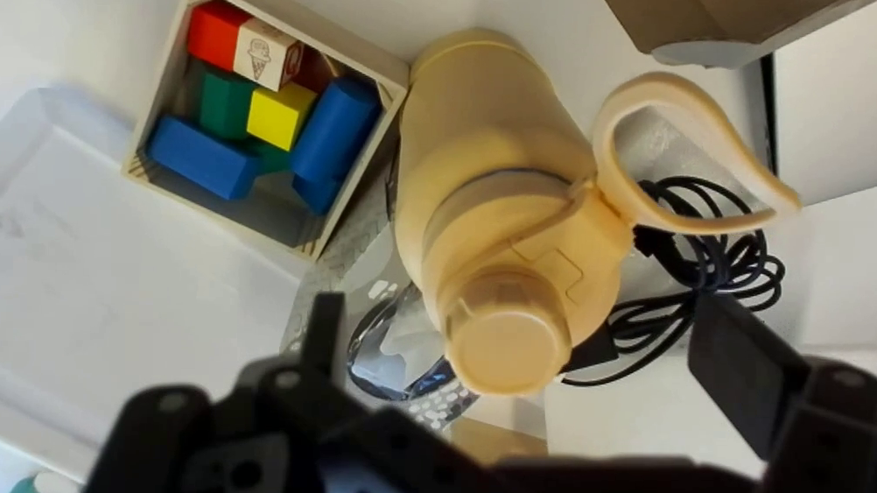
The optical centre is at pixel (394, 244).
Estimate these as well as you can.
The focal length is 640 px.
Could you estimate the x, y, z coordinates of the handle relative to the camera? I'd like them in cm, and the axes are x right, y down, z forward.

(7.2, -4.0, 17.3)

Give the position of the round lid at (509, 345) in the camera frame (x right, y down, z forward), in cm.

(3.7, 3.3, 20.8)

